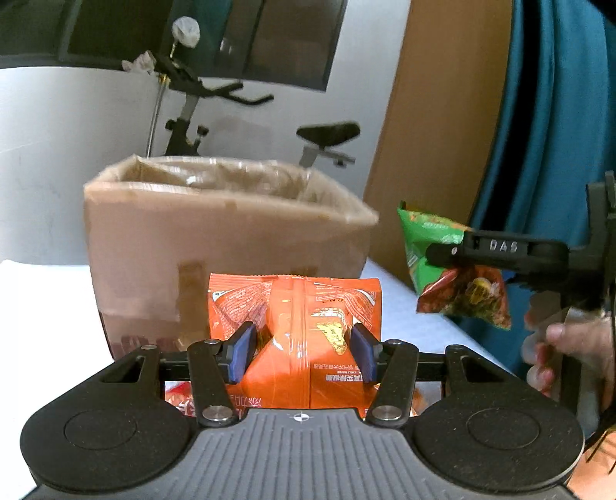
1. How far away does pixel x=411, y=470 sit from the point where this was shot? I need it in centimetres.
4.1 cm.
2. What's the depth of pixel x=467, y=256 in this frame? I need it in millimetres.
206 mm.
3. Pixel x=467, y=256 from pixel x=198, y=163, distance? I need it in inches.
14.0 in.
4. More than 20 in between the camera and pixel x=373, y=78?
Yes.
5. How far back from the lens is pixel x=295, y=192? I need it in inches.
16.9 in.
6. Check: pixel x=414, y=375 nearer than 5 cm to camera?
No.
